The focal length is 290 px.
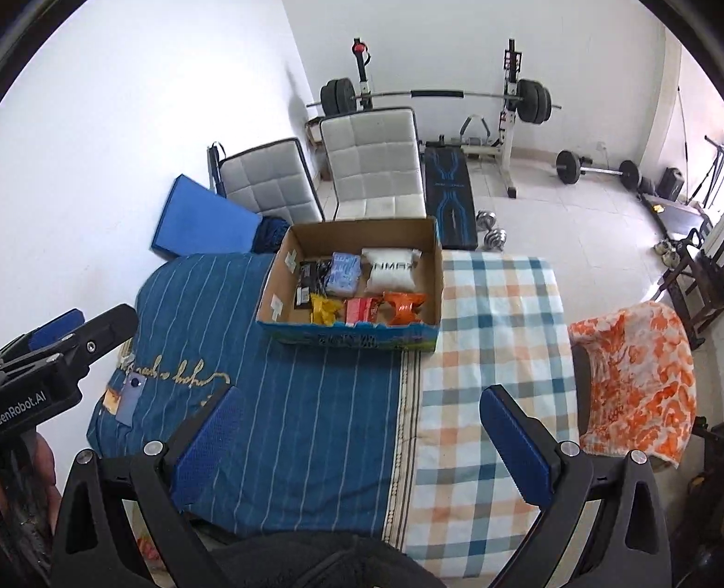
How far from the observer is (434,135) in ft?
6.182

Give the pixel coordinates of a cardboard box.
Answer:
(435, 273)

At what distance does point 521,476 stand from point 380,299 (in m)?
0.509

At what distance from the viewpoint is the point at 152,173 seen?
69.2cm

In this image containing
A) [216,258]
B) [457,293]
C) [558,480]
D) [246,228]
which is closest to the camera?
[558,480]

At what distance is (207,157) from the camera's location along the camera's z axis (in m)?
0.934

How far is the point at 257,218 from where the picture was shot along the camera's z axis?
1090mm

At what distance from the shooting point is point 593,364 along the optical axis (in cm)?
54.6

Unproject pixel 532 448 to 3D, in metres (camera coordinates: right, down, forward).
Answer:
(0.053, 0.047, 0.067)

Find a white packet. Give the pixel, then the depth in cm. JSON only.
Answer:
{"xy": [392, 270], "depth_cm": 54.7}

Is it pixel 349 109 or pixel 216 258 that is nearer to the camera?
pixel 216 258

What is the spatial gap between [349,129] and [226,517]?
1257 millimetres

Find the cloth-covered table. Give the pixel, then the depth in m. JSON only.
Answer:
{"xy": [316, 407], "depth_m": 0.486}

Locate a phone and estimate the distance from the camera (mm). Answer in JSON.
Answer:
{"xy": [133, 393], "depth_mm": 540}

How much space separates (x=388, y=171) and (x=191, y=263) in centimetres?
84.1

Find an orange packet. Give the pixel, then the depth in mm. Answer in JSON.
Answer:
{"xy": [405, 307], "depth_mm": 505}

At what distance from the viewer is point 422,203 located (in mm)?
1156

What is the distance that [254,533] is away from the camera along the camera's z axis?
0.355 metres

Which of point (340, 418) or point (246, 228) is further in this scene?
point (246, 228)

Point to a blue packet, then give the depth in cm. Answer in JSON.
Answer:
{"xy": [343, 271], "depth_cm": 59.2}

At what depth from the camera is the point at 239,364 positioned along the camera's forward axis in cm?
55.9

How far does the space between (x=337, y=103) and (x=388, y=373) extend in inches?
63.21

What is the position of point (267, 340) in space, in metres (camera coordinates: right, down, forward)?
(-0.201, 0.099, 0.580)
